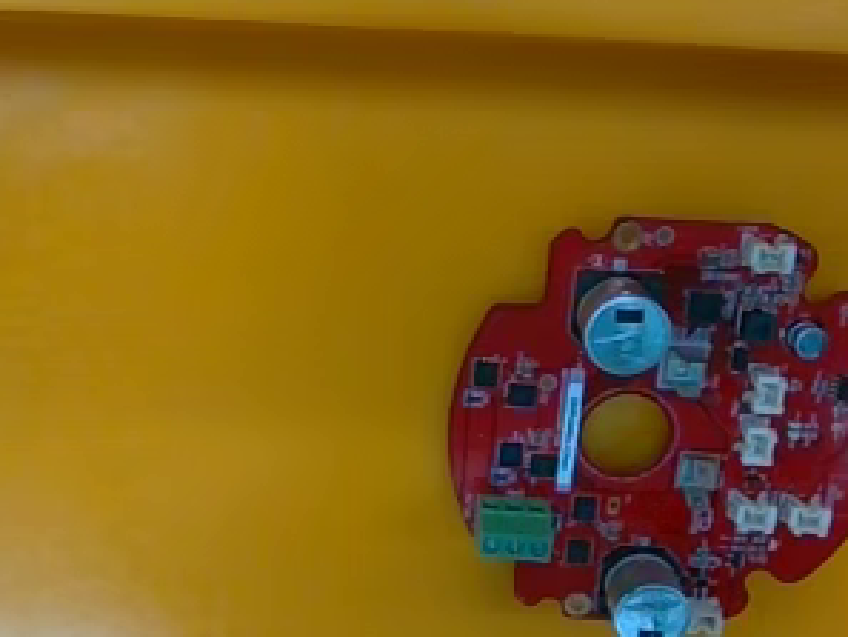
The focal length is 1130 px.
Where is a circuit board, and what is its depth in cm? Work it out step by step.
Location: (778, 424)
Opposite edges: (514, 576), (807, 283)
Span in pixels = sqrt((807 - 514)^2 + (576 - 283)^2) = 414 px
Physical span: about 8.6 cm
Depth = focal length * physical span / span in pixels = 1130 * 8.6 / 414 = 23.5 cm
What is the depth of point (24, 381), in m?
0.239
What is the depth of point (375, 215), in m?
0.226
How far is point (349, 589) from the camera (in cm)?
26.0
